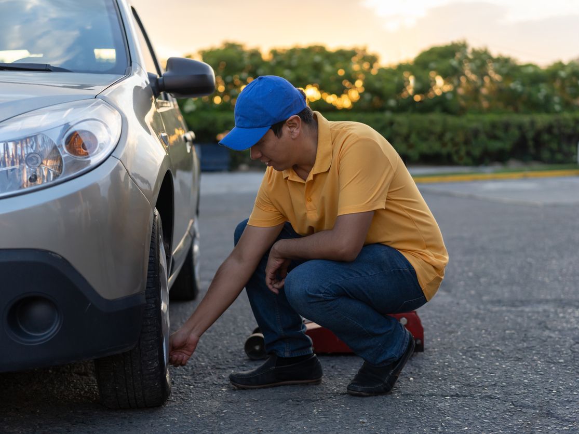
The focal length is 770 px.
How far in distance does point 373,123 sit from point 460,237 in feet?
40.5

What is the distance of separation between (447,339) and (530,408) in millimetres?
935

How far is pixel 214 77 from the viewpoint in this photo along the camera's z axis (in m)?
3.26

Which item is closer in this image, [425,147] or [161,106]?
[161,106]

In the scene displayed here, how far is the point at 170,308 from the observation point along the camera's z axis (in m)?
4.16

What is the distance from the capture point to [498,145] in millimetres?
18969

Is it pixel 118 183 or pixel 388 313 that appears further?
pixel 388 313

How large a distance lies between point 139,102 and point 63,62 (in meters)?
0.41

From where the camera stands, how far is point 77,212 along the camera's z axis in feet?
6.35

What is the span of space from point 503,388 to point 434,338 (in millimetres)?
746

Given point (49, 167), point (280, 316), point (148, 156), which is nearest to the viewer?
point (49, 167)

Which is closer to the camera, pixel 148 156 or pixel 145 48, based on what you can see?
pixel 148 156

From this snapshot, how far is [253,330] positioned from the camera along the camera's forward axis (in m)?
3.48

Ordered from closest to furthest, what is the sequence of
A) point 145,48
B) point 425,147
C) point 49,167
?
1. point 49,167
2. point 145,48
3. point 425,147

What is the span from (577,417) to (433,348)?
0.94 metres

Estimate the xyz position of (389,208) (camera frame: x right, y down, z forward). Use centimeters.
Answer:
(34, -3, 265)

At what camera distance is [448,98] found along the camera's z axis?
1937 cm

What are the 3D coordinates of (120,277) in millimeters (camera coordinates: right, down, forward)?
(-456, 163, 2076)

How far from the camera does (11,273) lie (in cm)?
189

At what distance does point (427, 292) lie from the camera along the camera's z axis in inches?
107

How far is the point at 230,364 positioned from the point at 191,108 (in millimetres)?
15867

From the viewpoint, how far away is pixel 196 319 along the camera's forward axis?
2.70 meters

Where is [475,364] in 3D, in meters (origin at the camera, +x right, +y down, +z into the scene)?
(0.73, 0.58, 3.04)
